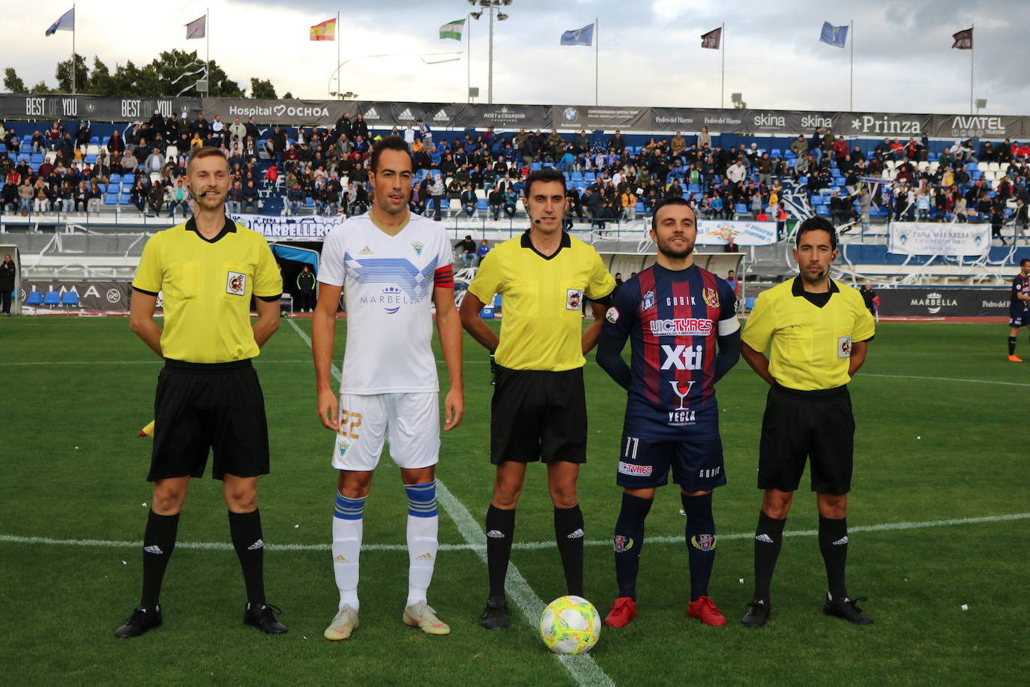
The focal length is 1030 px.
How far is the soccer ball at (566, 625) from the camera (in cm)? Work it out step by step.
Edges: (539, 625), (601, 625)
Physical size ≈ 27.4 cm
Size in the image = 601 - 539 = 62 px
Distance from the camera = focal length × physical size / size in the image = 1030 × 27.4 / 62 = 455.2 cm
